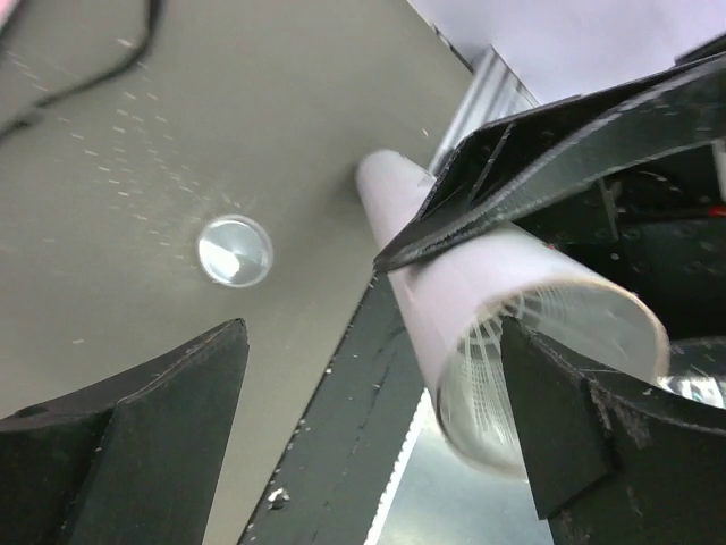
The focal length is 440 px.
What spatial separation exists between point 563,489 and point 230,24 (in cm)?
48.8

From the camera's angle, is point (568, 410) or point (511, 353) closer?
point (568, 410)

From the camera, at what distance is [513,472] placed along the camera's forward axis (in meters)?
0.132

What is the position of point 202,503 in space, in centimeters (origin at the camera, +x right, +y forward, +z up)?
(-4.2, 11.1, -5.8)

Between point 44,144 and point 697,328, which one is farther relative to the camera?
point 44,144

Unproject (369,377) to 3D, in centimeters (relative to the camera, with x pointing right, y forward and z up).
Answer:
(0.0, 45.7, -10.7)

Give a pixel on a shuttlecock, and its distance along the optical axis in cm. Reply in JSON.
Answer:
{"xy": [490, 342], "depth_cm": 14.8}

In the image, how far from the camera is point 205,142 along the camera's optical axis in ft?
1.333

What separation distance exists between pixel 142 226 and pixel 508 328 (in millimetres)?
328

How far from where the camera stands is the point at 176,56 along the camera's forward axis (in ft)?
1.325

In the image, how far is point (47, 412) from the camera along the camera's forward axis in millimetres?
74

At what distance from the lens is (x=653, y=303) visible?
7.05 inches

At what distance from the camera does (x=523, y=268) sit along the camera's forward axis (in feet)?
0.408

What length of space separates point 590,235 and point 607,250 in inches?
0.39

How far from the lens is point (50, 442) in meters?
0.060

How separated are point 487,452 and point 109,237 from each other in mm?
337

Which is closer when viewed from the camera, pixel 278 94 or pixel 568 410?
pixel 568 410

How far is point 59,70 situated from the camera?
1.147ft
